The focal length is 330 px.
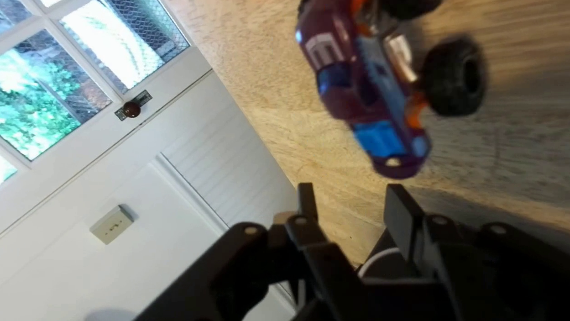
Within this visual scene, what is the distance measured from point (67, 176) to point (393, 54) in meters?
1.20

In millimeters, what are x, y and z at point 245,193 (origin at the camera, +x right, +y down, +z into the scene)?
(-162, 138, 1382)

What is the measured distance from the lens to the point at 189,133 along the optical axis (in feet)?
4.10

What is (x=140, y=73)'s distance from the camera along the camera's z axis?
1.25 meters

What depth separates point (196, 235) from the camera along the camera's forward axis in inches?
51.29

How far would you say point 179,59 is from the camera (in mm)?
1279

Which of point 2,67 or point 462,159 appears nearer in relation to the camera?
point 462,159

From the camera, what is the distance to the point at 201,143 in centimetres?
127.6

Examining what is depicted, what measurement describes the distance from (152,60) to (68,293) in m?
0.86

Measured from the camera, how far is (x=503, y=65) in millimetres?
121

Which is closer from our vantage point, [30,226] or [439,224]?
[439,224]

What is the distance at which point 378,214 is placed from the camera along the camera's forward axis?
10.89 inches

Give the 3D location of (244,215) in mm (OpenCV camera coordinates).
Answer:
(-167, 230, 1391)

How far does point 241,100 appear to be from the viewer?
1.021 feet

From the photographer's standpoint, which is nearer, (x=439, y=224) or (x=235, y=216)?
(x=439, y=224)

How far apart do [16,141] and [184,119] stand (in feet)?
1.66

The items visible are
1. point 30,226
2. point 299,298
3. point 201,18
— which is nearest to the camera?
point 299,298

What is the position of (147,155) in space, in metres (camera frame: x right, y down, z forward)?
(-0.481, -0.017, 1.180)

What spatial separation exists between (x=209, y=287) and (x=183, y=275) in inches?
0.43

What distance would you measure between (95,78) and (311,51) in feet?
4.08

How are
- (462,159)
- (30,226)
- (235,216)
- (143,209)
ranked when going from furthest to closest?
(235,216) > (143,209) > (30,226) > (462,159)

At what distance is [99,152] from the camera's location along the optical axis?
110.7 centimetres

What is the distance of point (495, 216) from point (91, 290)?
1.29m
